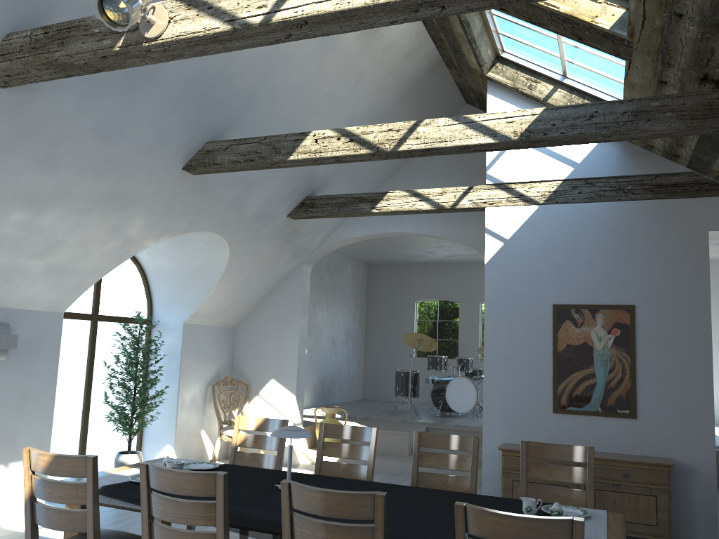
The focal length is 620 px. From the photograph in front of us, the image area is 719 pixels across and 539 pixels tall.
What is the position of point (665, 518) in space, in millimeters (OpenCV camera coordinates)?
(2568, 2096, 5229)

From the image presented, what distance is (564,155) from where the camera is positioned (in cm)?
627

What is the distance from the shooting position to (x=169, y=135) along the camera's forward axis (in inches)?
202

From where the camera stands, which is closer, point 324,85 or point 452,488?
point 452,488

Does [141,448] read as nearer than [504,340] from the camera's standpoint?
No

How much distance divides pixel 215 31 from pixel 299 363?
595 cm

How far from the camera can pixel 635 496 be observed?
17.5 ft

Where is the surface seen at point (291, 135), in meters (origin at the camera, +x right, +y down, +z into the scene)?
(-0.56, -1.11, 5.16)

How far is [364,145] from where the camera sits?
194 inches

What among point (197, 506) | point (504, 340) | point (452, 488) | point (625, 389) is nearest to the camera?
point (197, 506)

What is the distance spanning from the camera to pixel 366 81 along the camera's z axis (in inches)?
248

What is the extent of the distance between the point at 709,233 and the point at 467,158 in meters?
3.05

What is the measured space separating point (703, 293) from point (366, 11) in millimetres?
4404

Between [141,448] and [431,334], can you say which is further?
[431,334]

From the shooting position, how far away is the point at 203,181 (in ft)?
19.3

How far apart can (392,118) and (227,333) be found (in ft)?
12.4

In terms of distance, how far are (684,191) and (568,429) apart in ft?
8.15

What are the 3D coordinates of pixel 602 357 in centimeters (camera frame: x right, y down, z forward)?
(229, 83, 588)

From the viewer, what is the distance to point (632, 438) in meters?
5.70

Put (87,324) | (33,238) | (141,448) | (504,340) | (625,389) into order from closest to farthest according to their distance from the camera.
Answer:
(33,238) < (625,389) < (504,340) < (87,324) < (141,448)

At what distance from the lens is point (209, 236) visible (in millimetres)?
6812

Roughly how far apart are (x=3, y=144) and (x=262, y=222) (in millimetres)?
3217

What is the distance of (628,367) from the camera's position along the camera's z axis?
5.79 m
